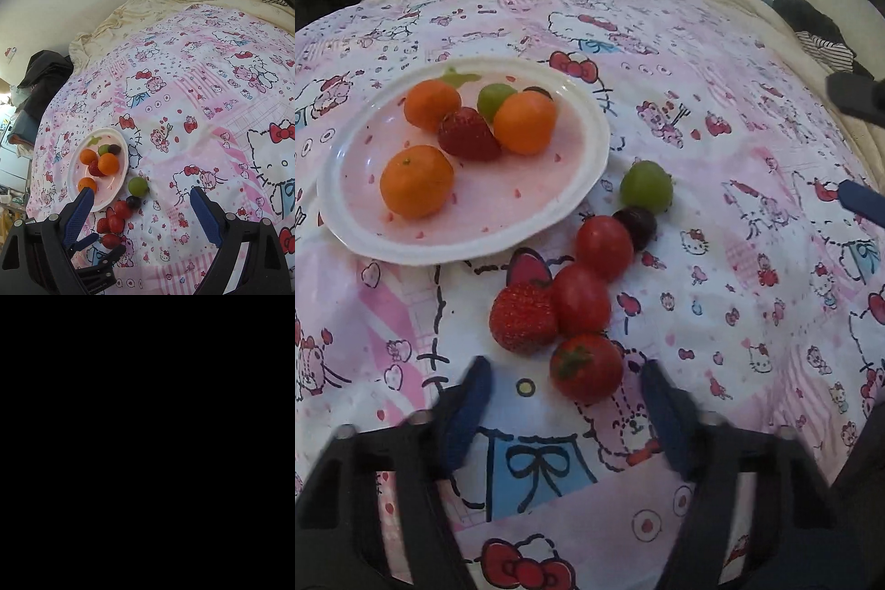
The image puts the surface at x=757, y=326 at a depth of 14.5 cm.
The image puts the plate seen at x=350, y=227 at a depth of 10.7 cm.
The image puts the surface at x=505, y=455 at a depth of 9.9 cm.
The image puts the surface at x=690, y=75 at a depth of 21.7 cm.
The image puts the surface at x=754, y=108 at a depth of 22.6 cm.
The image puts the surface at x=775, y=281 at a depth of 15.7 cm.
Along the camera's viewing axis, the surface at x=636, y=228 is 14.6 cm out.
